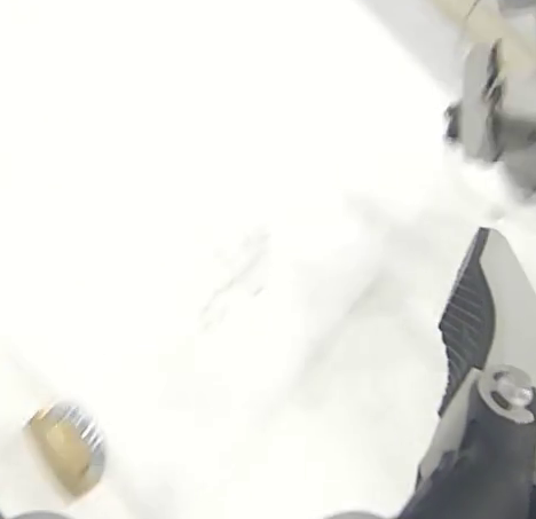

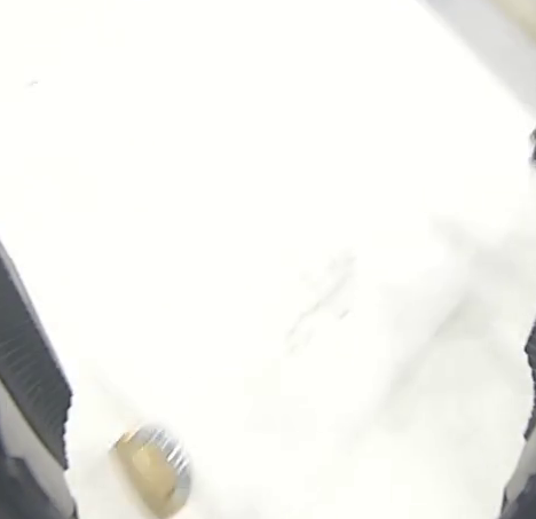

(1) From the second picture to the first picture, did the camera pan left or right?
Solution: Right
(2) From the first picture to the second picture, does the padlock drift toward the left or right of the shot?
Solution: Right
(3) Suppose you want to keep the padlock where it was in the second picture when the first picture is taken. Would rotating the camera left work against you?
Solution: No
